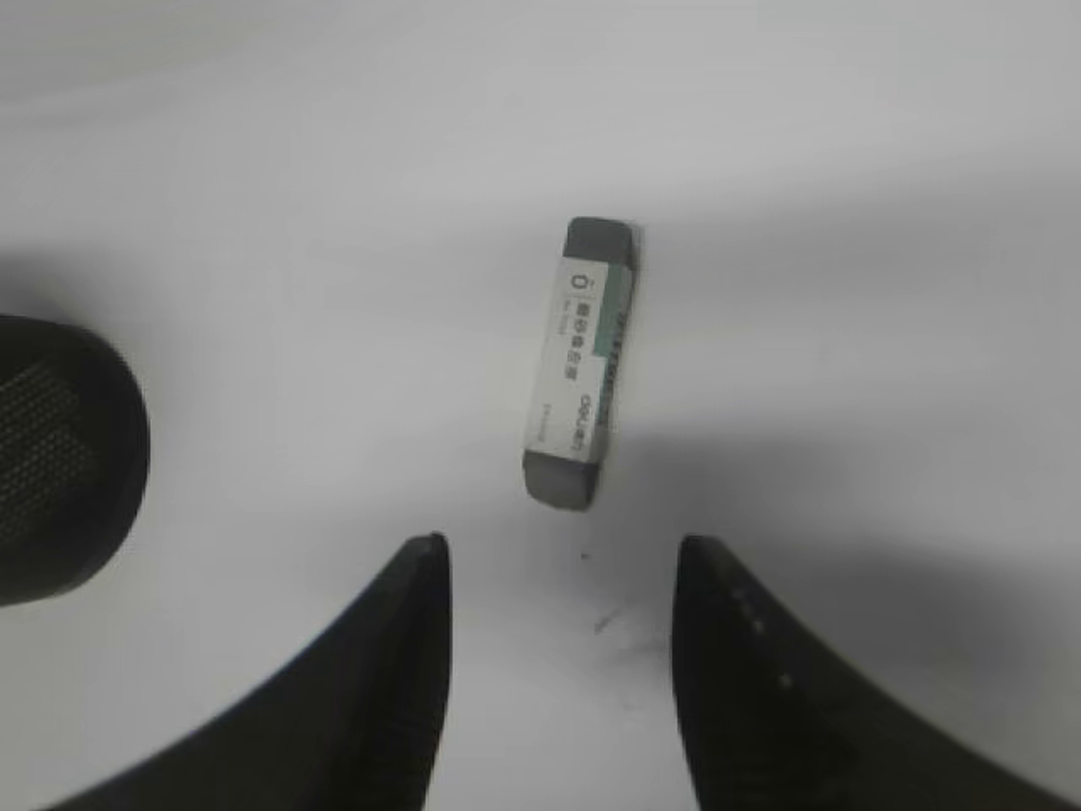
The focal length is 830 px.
est. length of the eraser at 568,431:
2.6 inches
measured depth of the eraser at 568,431:
7.2 inches
required jaw opening for the eraser at 568,431:
0.7 inches
